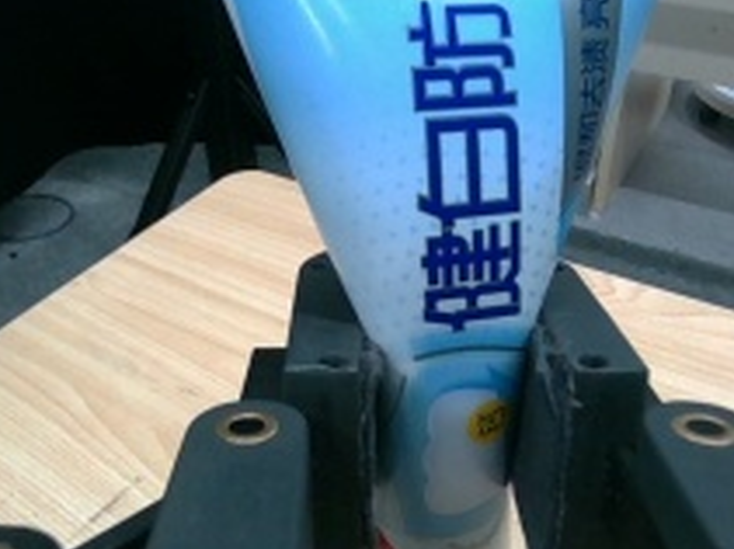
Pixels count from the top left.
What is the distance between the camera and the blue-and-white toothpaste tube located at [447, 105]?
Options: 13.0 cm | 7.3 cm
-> 7.3 cm
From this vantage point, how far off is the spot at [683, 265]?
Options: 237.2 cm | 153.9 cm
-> 153.9 cm
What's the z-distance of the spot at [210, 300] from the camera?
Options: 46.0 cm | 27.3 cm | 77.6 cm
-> 46.0 cm
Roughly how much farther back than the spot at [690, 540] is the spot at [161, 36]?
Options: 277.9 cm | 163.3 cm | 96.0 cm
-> 163.3 cm
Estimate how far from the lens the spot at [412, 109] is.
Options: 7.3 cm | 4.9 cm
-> 7.3 cm
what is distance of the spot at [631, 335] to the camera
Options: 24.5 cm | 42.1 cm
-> 42.1 cm
